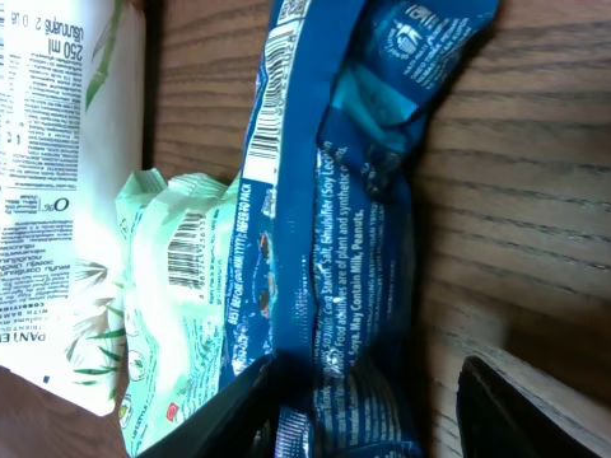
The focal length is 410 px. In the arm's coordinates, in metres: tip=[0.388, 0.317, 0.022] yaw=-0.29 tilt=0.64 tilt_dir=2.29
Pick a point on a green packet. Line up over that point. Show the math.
Green packet: pixel (176, 215)
Going straight down, the gripper lands at: (365, 378)
Gap right in the picture ≈ -0.073 m
Gap up in the picture ≈ 0.035 m
Picture right, in the arm's axes = (cos(yaw), sin(yaw)) = (cos(-0.29), sin(-0.29)) = (0.958, -0.286)
Picture up, in the arm's axes = (-sin(yaw), cos(yaw)) = (0.286, 0.958)
Move = gap right * picture right + gap up * picture up = -0.073 * (0.958, -0.286) + 0.035 * (0.286, 0.958) = (-0.060, 0.054) m
Goal = tip + move = (0.388, 0.317) + (-0.060, 0.054) = (0.328, 0.371) m
Distance to move = sqrt((-0.060)^2 + 0.054^2) = 0.081 m
Lined up already (within 0.02 m)? 0.081 >= 0.02, so no
